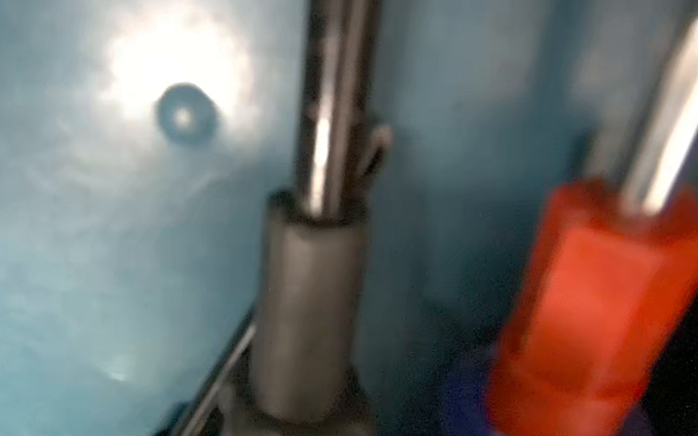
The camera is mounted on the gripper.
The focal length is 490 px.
[request] What is the distance between the camera and the surface at (207, 25)? I need it in m.
[reply] ~0.062 m
[request] From this vantage point, how far off is the surface at (22, 162)? I need it in m.
[reply] ~0.066 m
[request] How far away from the viewer does the surface at (98, 235) sit? I need it in m.
[reply] ~0.070 m
[request] Give me the direct distance from the surface at (98, 235) to the surface at (207, 25). I need it in m.
[reply] ~0.032 m
[request] 0.2 m — is the surface at (220, 42) closer than that to the camera?
[reply] yep
[request] Estimate the camera's range to the surface at (52, 144). I need it in m.
[reply] ~0.066 m
[request] What's the distance to the surface at (171, 252) from the camera position? I need it in m.
[reply] ~0.071 m
